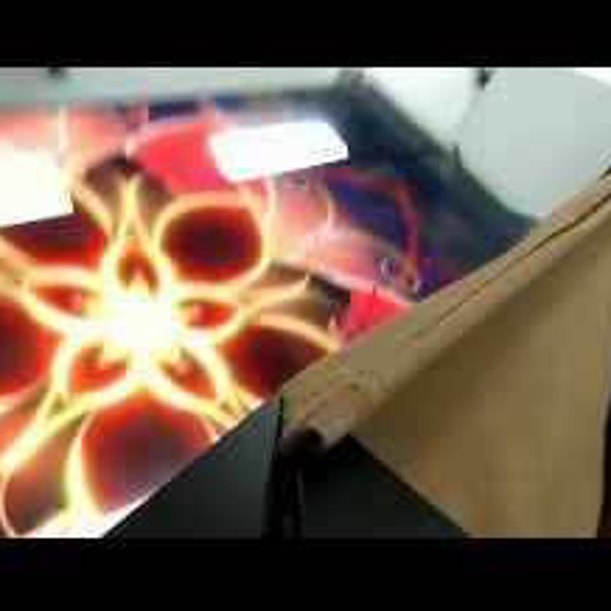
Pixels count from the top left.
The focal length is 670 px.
Let me check the distance from the spot at pixel <200, 374> to the spot at pixel <105, 161>. Give it in cm.
Answer: 33.7
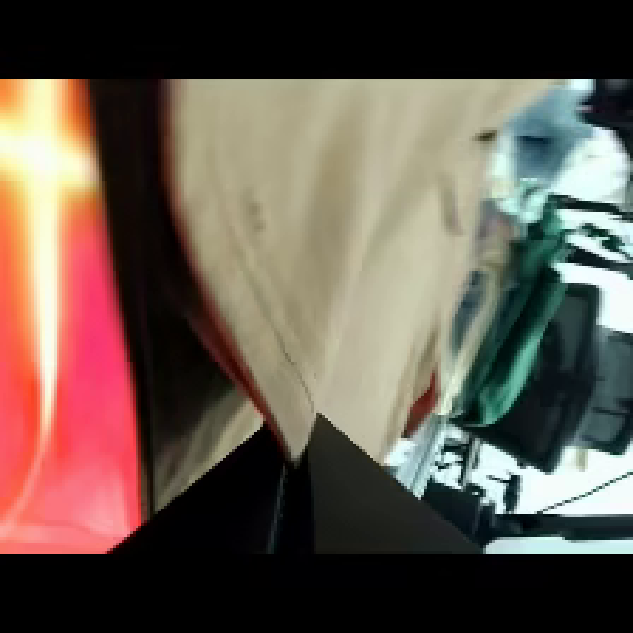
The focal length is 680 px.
Let me check the distance from the spot at pixel <566, 397> to the spot at pixel <603, 292>. Give it in cm.
Answer: 27.2
